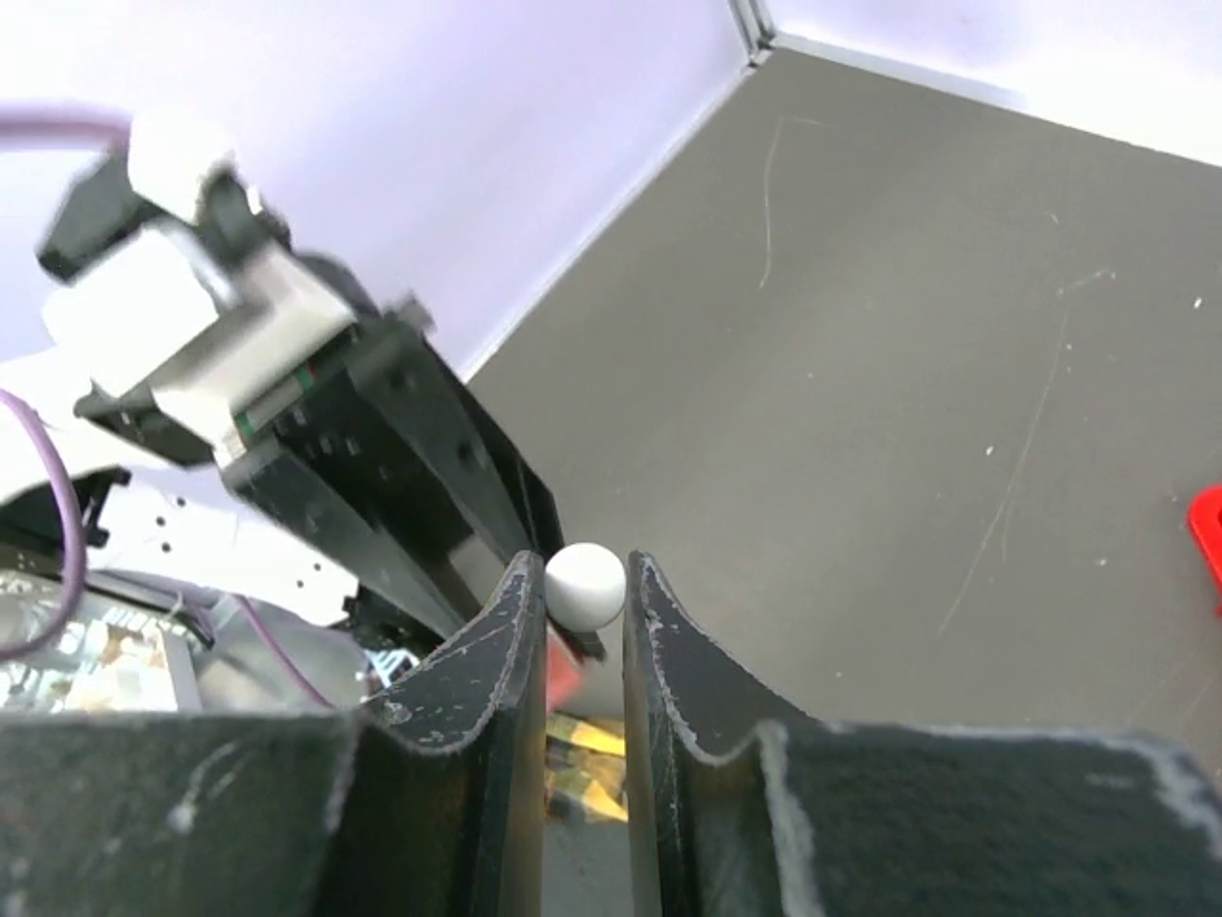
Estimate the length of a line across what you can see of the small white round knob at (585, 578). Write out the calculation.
Physical span ≈ 1.6 cm
Edge pixels: (585, 543), (585, 631)
Apparent span = 631 - 543 = 88 px
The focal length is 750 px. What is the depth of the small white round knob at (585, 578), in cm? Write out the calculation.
Distance from the camera = focal length × physical span / apparent span = 750 × 1.6 / 88 = 13.6 cm
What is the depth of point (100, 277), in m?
0.18
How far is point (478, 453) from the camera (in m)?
0.24
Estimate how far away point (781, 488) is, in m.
0.66
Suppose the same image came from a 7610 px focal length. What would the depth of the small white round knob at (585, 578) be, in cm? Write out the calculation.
Distance from the camera = focal length × physical span / apparent span = 7610 × 1.6 / 88 = 138.4 cm
